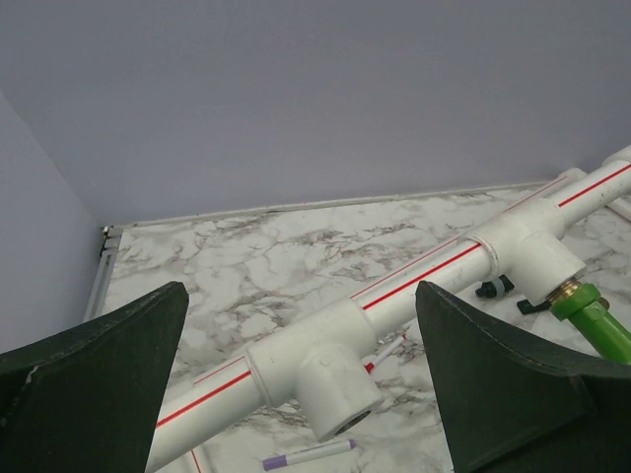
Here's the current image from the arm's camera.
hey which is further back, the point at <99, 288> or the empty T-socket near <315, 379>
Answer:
The point at <99, 288>.
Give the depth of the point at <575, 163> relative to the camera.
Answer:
81.7 cm.
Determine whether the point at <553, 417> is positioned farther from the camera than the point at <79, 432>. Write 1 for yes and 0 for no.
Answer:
0
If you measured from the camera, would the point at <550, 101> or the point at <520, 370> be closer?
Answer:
The point at <520, 370>.
